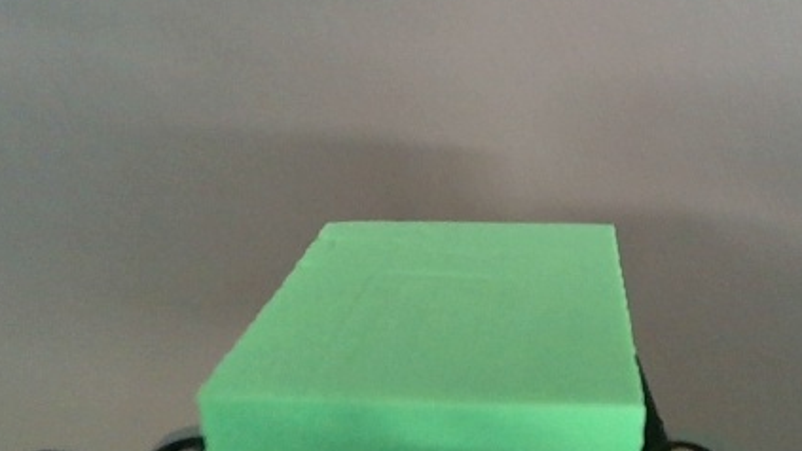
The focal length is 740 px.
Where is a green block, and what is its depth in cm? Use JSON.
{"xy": [425, 412], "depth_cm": 9.4}
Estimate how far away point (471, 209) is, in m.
0.233
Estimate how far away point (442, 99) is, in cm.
22.4
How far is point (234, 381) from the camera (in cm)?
9.9
